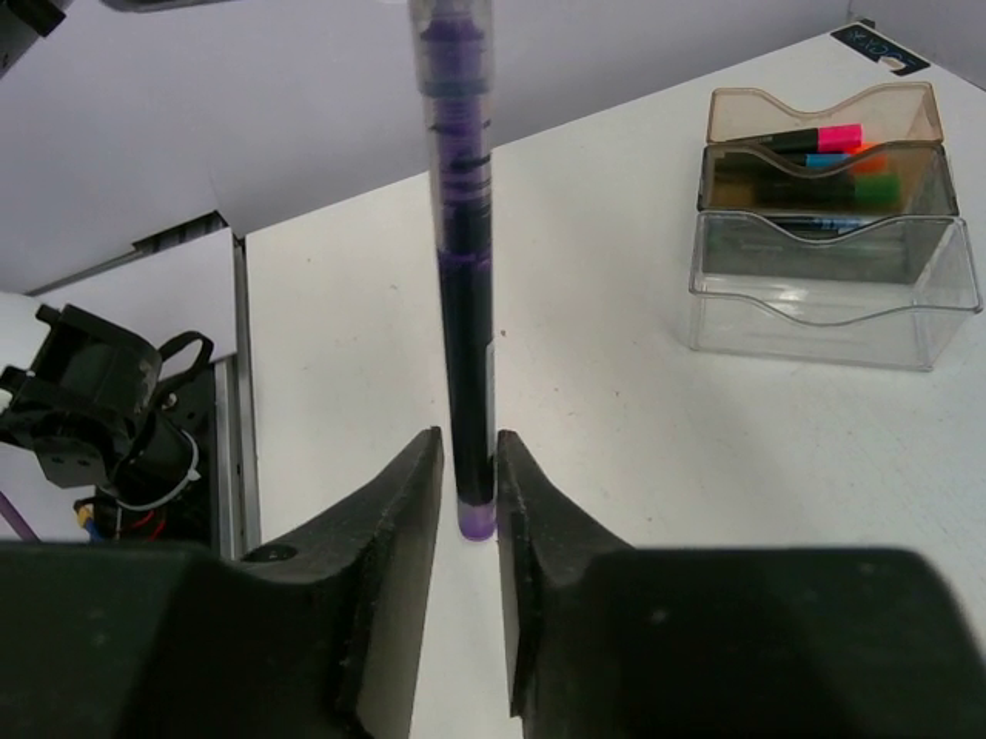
Operator: Would you say the pen at (453, 30) is less than 2 inches from the gripper's fingertips?
Robot: nope
